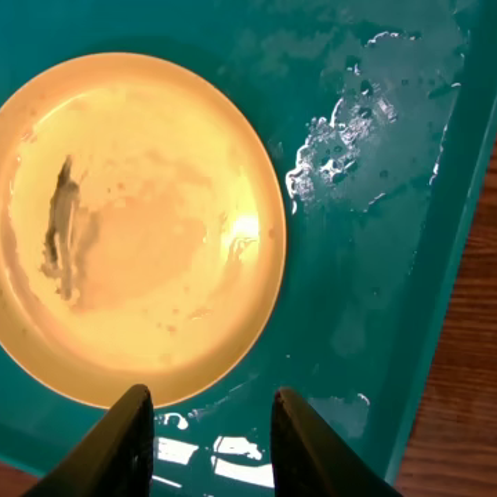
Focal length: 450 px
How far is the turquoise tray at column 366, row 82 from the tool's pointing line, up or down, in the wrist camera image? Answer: Up 2.1 inches.
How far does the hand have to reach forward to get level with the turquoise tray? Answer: 6.1 inches.
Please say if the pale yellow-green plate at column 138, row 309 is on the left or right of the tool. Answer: Left.
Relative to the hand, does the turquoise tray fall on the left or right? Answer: Right.
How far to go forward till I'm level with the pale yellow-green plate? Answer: 5.6 inches.
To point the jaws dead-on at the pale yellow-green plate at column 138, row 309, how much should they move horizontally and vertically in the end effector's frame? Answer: Left 1.6 inches, then down 2.6 inches.
